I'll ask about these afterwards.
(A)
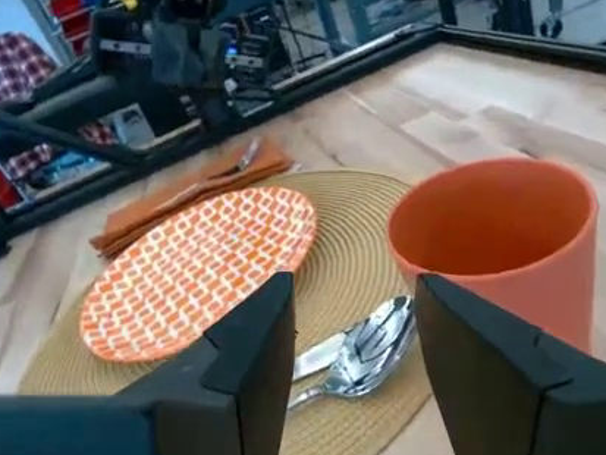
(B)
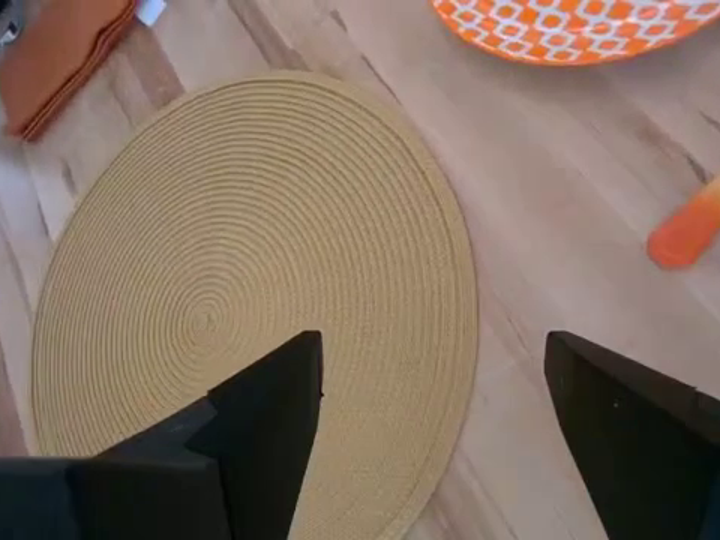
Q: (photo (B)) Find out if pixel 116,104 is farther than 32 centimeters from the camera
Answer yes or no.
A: yes
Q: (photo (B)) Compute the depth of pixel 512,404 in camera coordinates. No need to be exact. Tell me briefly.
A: Depth: 24 centimeters.
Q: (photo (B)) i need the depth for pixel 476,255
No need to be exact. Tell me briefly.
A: About 27 centimeters from the camera.
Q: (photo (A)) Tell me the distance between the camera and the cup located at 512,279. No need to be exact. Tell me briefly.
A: I'd estimate 16 centimeters.
